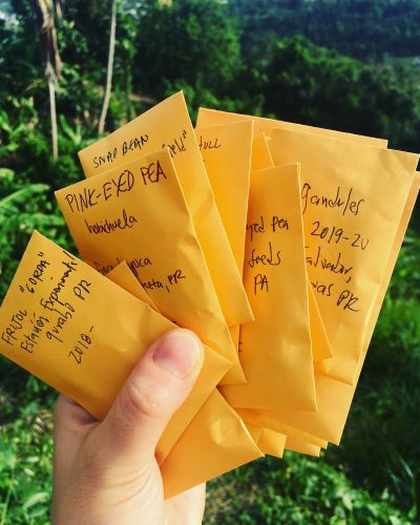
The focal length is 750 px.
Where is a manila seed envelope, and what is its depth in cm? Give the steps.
Position in the image: (276, 298)
Opposite edges: (274, 407), (276, 168)
Size in pixels = sqrt((276 - 274)**2 + (407 - 168)**2) = 239 px
Physical size ~ 10.2 cm
Depth = focal length * physical size / size in pixels = 750 * 10.2 / 239 = 32.0 cm
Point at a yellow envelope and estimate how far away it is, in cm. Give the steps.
Position in the image: (345, 228)
Opposite edges: (341, 140), (352, 381)
Size in pixels = sqrt((352 - 341)**2 + (381 - 140)**2) = 241 px
Physical size ~ 10.6 cm
Depth = focal length * physical size / size in pixels = 750 * 10.6 / 241 = 33.0 cm
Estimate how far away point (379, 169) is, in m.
0.33
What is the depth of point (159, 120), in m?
0.32
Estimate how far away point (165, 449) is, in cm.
34.6
